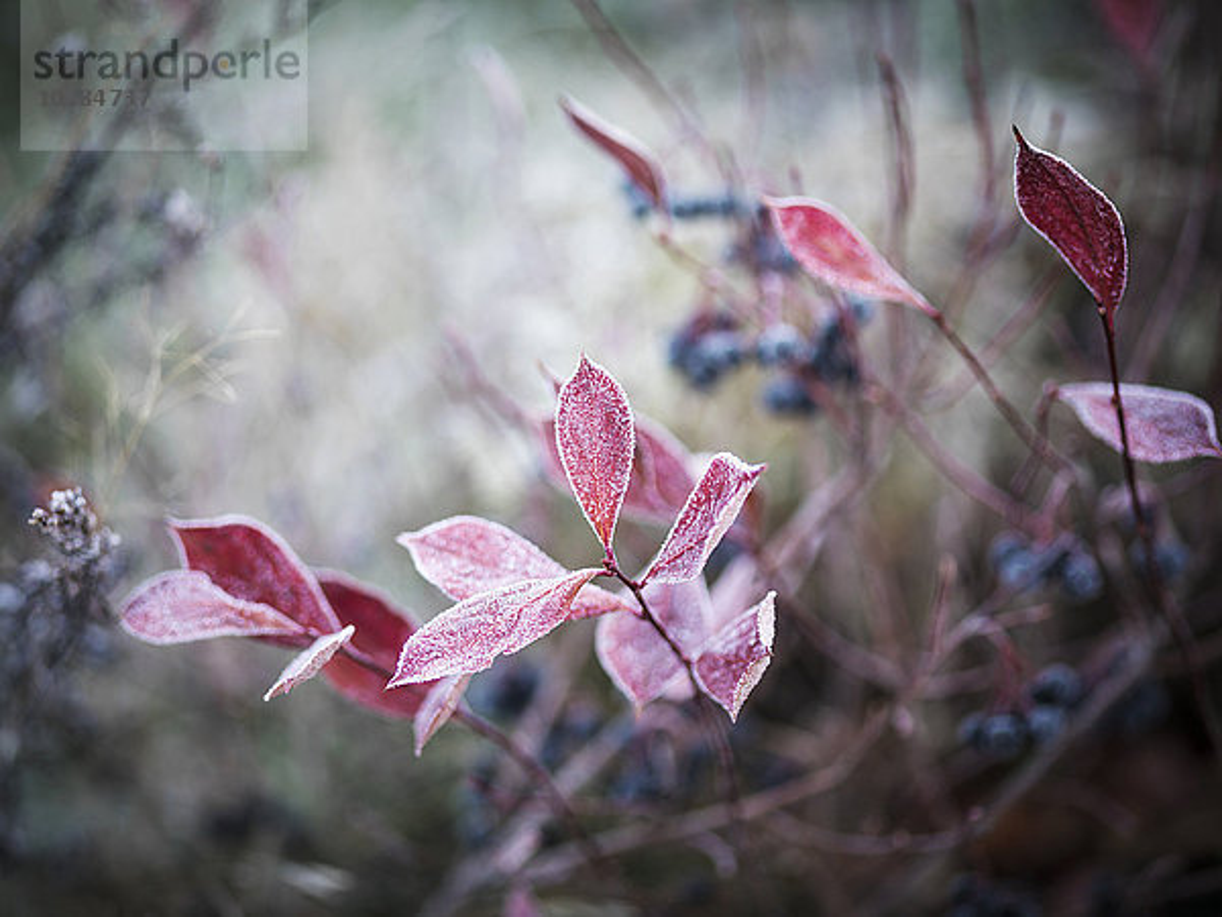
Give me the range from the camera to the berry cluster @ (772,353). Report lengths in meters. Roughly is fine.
0.33 meters

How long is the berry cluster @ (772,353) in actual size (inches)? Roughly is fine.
2 inches

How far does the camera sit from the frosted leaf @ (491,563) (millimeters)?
262 millimeters

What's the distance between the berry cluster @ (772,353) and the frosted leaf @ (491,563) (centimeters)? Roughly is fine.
10 centimeters

